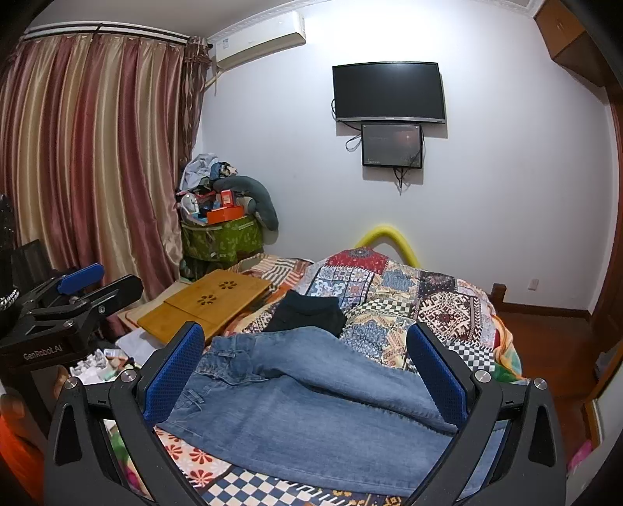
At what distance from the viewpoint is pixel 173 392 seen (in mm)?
74

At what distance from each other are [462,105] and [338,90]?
842mm

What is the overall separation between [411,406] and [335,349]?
20.3cm

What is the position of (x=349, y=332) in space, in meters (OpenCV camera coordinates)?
(0.112, 0.186, 0.573)

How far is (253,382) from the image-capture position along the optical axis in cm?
41.8

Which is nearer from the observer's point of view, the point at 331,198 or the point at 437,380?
the point at 437,380

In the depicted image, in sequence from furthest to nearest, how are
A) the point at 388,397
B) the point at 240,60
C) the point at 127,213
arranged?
the point at 240,60, the point at 127,213, the point at 388,397

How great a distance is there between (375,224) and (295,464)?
1.57 meters

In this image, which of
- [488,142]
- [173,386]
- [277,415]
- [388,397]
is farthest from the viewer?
[488,142]

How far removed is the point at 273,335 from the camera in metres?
0.58

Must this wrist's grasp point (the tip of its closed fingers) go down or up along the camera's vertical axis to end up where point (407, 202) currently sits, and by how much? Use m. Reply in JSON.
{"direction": "up", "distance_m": 0.409}

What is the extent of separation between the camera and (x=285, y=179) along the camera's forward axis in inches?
70.61

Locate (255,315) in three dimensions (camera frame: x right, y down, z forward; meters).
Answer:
(-0.162, 0.190, 0.777)

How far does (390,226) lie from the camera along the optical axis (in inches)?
62.31

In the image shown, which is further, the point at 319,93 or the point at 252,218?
the point at 252,218

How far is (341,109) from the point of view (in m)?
1.37

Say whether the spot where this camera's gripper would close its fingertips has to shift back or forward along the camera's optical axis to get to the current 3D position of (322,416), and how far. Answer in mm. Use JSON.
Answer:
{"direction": "forward", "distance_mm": 192}

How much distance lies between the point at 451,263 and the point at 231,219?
1601 millimetres

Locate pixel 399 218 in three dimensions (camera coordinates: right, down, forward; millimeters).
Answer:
(648, -271, 1535)

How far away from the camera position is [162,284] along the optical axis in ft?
5.37

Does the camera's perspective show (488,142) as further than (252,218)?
No

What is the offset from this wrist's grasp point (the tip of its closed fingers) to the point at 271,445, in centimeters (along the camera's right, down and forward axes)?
(-4.6, 22.4, 12.9)

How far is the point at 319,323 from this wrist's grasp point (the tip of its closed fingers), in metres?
0.54

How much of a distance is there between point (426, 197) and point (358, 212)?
49.4 cm

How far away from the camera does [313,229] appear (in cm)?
184.2

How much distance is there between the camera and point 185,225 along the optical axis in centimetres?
180.2

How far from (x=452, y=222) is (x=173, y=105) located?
241.6 cm
